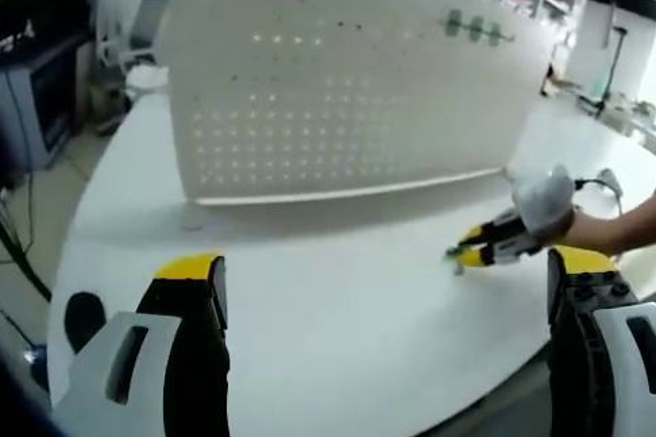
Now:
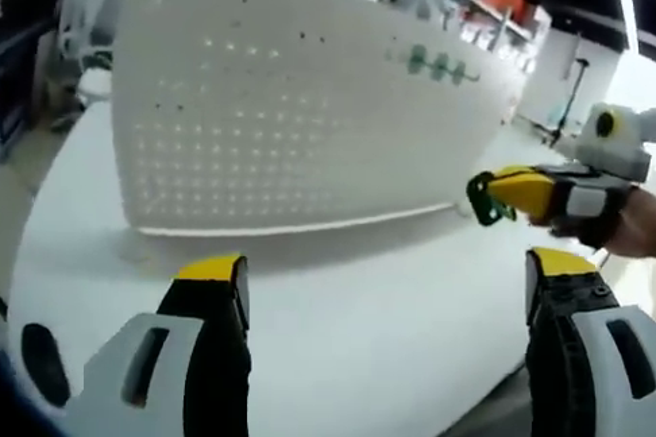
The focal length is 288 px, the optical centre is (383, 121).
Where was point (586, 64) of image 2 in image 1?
[624, 32]
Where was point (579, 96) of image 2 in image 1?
[620, 65]
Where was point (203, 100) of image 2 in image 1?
[257, 70]
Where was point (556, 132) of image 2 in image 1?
[600, 104]
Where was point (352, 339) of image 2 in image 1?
[403, 294]
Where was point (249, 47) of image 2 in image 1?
[295, 24]
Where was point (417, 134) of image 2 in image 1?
[461, 96]
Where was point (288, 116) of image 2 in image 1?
[337, 81]
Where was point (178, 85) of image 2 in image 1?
[233, 58]
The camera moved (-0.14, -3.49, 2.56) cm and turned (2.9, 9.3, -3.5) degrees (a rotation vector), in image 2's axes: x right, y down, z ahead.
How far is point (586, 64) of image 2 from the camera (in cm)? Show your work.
Match in image 1: (624, 32)
Lens distortion: too large to triangulate
Estimated depth ≈ 182.9 cm
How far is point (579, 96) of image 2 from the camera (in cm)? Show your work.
Match in image 1: (620, 65)
Lens distortion: too large to triangulate
Estimated depth ≈ 448.4 cm
